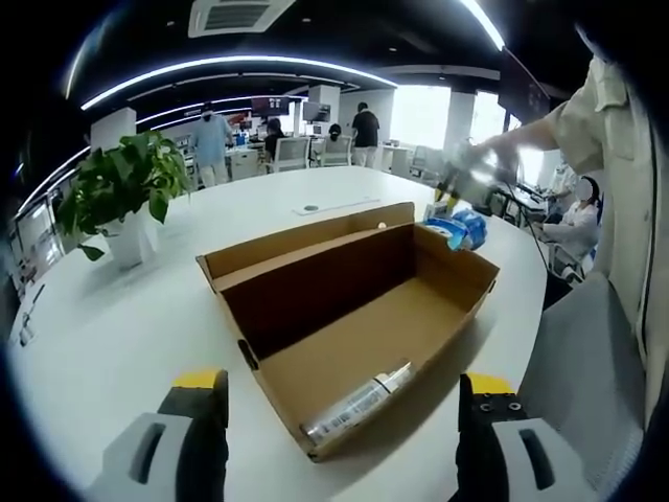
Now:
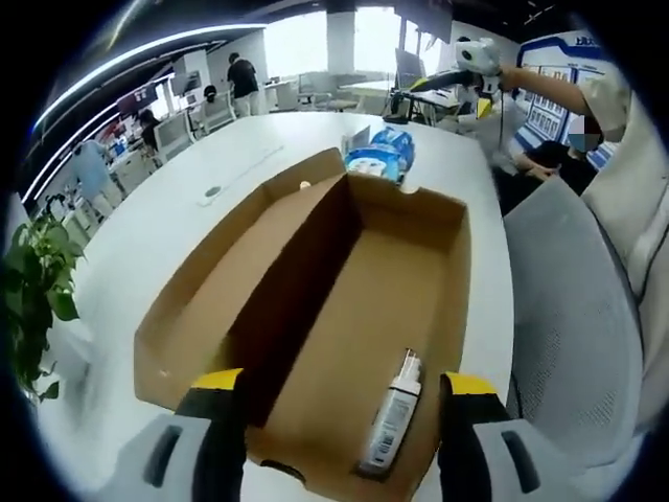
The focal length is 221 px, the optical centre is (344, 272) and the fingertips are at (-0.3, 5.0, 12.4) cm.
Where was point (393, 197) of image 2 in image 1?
[441, 250]
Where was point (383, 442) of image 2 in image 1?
[339, 417]
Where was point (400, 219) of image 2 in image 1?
[440, 270]
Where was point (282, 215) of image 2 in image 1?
[352, 236]
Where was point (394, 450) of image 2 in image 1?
[345, 430]
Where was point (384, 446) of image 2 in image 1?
[338, 420]
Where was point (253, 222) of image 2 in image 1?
[333, 238]
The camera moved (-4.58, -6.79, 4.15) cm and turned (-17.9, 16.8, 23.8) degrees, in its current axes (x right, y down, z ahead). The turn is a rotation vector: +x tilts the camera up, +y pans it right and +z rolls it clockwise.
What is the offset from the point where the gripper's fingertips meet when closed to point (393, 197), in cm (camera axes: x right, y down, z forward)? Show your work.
Match in image 1: (441, 250)
Lens distortion: too large to triangulate
Depth ≈ 25.2 cm
Right of the camera ≈ 5.9 cm
Down from the camera ≈ -9.2 cm
Offset = (right, down, depth) - fingertips = (5.9, -9.2, 25.2) - (-0.3, 5.0, 12.4) = (6.2, -14.2, 12.8) cm
Is that point where the fingertips would close? no
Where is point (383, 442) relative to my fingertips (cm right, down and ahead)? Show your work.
Match in image 1: (339, 417)
Lens distortion: too large to triangulate
Depth ≈ 13.6 cm
Right of the camera ≈ 3.1 cm
Down from the camera ≈ 13.6 cm
Offset = (right, down, depth) - fingertips = (3.1, 13.6, 13.6) - (-0.3, 5.0, 12.4) = (3.4, 8.6, 1.2) cm
Is that point where the fingertips would close? no
